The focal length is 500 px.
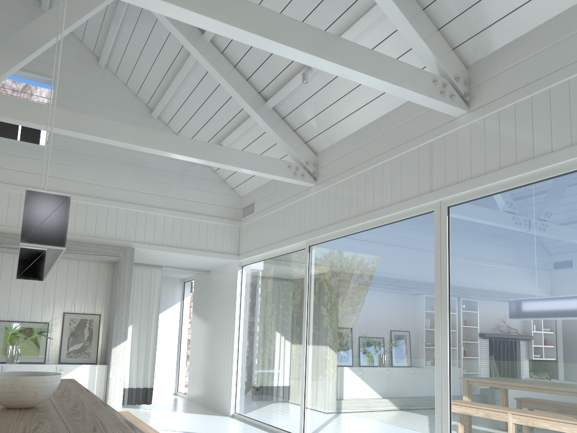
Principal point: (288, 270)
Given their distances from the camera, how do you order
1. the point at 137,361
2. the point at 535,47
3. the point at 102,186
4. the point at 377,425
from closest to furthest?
the point at 535,47 < the point at 377,425 < the point at 102,186 < the point at 137,361

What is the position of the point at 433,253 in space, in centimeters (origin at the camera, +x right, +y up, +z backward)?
(125, 15, -427)

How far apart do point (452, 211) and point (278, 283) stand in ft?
10.4

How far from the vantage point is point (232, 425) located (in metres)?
6.85

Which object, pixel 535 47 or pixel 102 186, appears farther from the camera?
pixel 102 186

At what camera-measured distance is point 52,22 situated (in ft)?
15.6

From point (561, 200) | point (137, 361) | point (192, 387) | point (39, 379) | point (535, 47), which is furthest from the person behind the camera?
point (192, 387)

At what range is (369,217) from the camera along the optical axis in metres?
5.05

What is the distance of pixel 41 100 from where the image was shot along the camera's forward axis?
9985mm

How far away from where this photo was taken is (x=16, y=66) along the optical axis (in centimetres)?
457

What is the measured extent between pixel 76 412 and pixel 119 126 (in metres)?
3.21

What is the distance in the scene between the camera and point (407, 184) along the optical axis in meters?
4.61

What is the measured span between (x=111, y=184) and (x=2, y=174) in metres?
1.35

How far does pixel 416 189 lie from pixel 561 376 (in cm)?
201

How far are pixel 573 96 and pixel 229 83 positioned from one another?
3593 millimetres

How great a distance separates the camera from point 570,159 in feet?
10.6

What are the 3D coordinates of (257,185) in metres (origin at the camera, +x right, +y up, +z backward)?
(-0.46, 1.30, -7.50)

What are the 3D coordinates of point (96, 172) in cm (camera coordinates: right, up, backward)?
(-271, 139, -702)

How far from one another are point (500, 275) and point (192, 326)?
697 centimetres

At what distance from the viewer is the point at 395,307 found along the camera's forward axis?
462 centimetres

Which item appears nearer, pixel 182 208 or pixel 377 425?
pixel 377 425

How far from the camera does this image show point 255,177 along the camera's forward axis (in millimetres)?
7358

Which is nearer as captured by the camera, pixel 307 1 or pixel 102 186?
pixel 307 1
